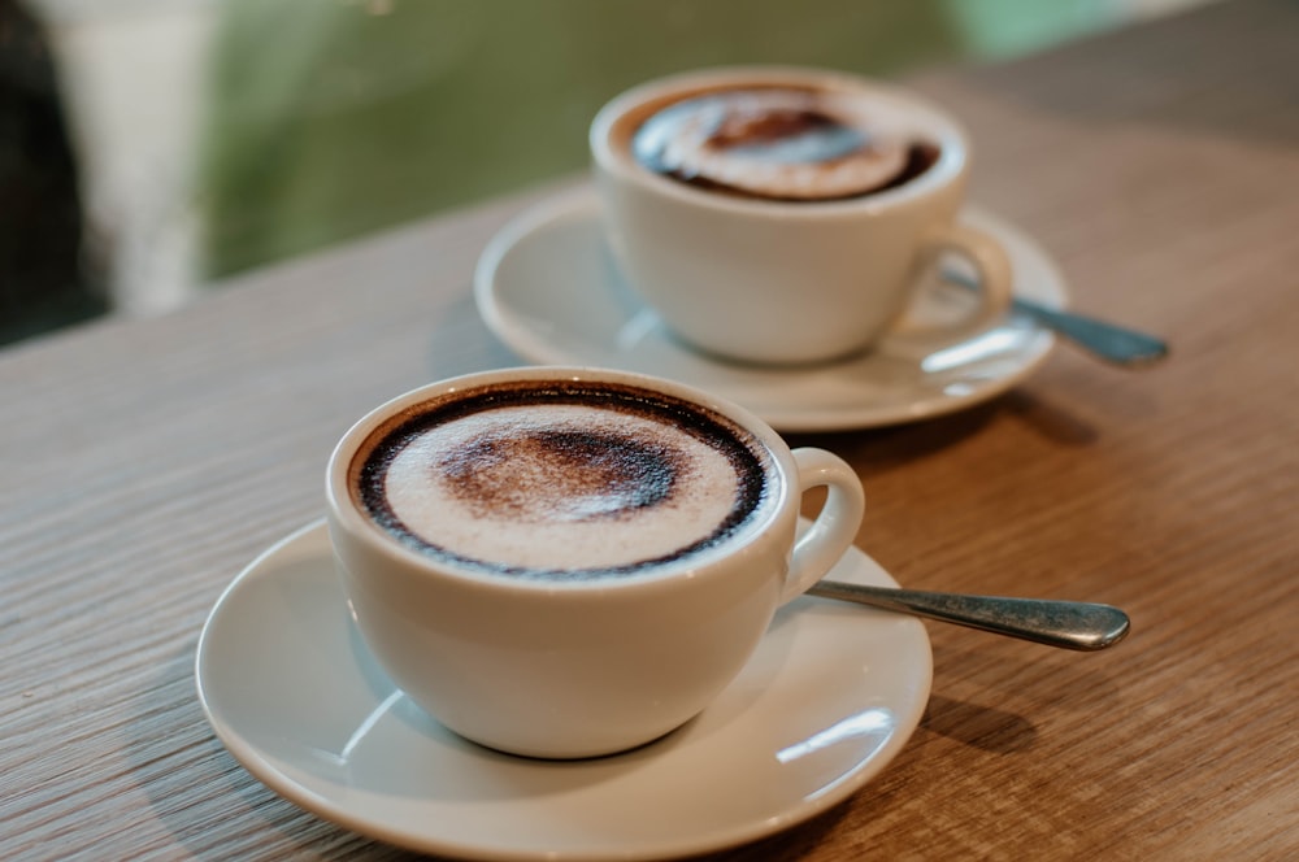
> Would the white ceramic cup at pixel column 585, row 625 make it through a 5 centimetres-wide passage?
no
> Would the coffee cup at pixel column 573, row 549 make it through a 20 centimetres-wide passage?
yes
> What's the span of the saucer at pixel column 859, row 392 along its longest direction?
17 centimetres
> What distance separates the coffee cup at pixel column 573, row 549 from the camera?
42 centimetres
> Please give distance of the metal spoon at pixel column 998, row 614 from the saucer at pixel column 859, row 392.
15 centimetres
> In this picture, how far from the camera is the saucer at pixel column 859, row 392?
60 centimetres
